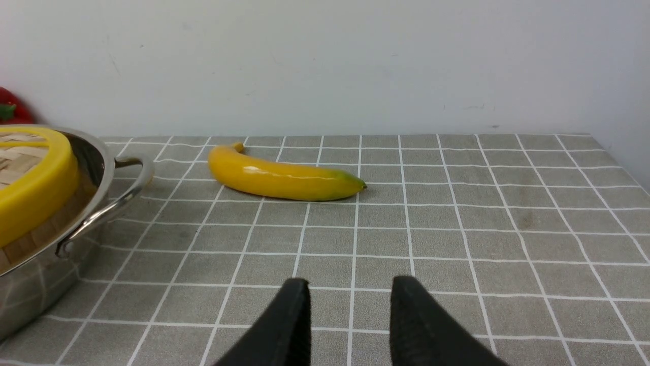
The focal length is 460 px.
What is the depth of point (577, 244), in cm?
39.0
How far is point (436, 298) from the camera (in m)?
0.347
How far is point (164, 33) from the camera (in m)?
0.534
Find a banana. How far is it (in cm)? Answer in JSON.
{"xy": [282, 179], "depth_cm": 45.2}
